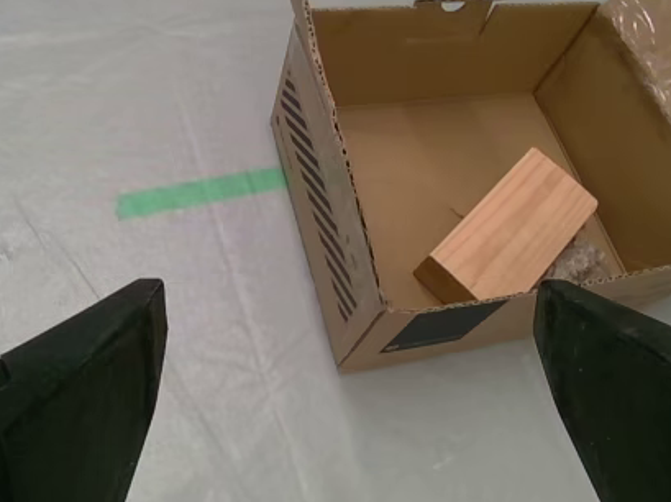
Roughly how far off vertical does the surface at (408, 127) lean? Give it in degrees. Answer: 88 degrees.
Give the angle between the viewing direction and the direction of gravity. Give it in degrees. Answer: 30 degrees.
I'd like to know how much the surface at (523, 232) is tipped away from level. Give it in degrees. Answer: 5 degrees.
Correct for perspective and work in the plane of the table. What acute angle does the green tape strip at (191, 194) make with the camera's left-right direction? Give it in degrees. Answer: 20 degrees.
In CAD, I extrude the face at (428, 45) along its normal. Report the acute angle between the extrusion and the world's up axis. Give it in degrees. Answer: 89 degrees.
